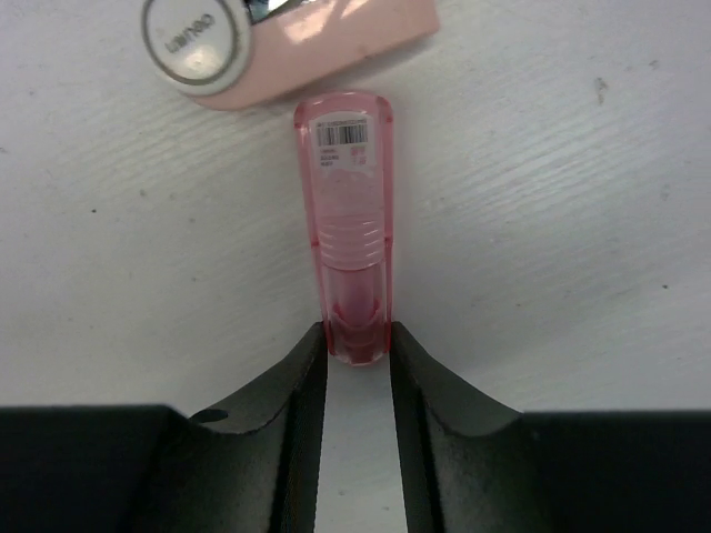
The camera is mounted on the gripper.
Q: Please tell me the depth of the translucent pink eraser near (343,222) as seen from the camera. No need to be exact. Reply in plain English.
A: Estimated at 12 centimeters.
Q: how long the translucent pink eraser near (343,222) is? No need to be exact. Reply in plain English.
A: 9 centimeters or so.
